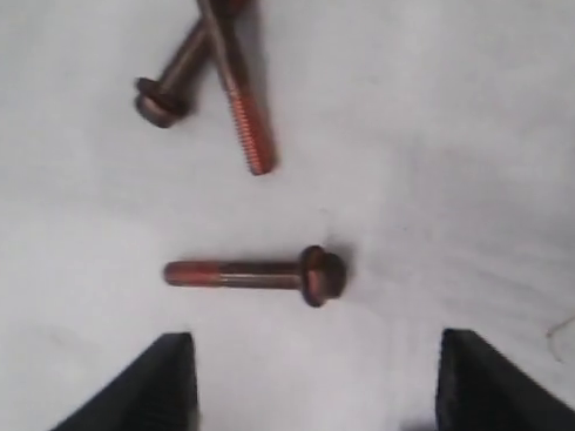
Between the copper bolt at [256, 274] and the point at [168, 395], the one that comes first in depth is the point at [168, 395].
The point at [532, 215] sits 0.176m from the camera.
Of the point at [75, 394] and the point at [216, 322], the one in front from the camera's view is the point at [216, 322].
The point at [364, 142] has a depth from the camera of 0.195m.
The Euclidean distance from the point at [364, 142] to the copper bolt at [256, 274] measures 0.062m.
The distance from the camera to the point at [324, 253] is 0.200m.
Taking depth into account, the point at [75, 394] and the point at [324, 253] are 0.149m apart.
In camera coordinates, the point at [496, 264] has a depth of 0.182m.
